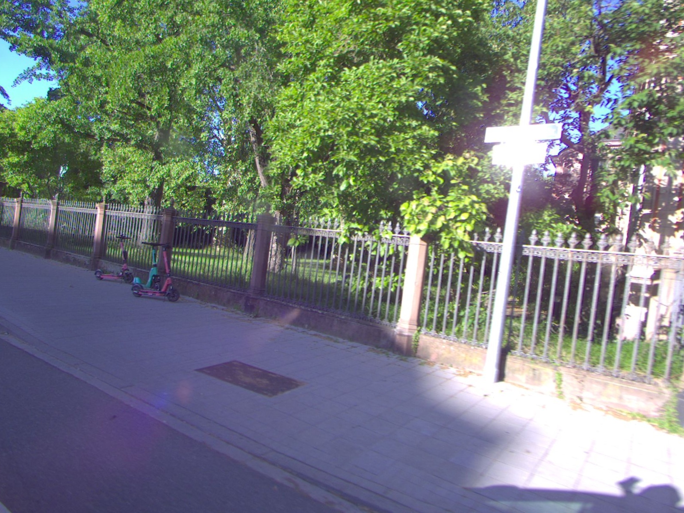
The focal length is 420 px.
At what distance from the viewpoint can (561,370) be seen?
527 cm

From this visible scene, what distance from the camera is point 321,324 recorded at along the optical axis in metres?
7.74

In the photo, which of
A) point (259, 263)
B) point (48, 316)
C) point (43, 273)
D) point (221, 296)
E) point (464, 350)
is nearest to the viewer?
point (464, 350)

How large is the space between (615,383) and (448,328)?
8.62 feet

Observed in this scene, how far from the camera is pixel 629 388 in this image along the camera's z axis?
15.8 feet

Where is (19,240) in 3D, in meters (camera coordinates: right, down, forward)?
(-13.16, -0.64, 17.82)

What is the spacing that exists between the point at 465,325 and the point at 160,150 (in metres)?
14.5

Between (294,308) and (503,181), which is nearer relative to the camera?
(503,181)

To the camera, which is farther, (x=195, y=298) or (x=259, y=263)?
(x=195, y=298)

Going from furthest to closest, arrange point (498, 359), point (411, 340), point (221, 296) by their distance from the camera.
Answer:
point (221, 296) > point (411, 340) > point (498, 359)

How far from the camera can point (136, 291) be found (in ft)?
31.0

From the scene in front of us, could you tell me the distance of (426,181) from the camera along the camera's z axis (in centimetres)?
628

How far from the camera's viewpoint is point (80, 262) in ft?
46.1

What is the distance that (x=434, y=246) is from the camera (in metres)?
7.37

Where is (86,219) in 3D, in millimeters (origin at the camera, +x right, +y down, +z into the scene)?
(-8425, -1170, 14297)

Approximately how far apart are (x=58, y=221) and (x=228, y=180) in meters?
20.1

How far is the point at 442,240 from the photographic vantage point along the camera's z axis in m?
6.21

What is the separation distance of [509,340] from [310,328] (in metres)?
3.58

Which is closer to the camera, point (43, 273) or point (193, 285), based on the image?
point (193, 285)

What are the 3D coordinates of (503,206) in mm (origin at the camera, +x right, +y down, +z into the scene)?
(4299, -1269, 11068)

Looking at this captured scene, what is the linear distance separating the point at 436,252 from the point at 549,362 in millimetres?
2730

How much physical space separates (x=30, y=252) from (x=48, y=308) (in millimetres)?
11466

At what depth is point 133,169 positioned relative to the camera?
33.9m
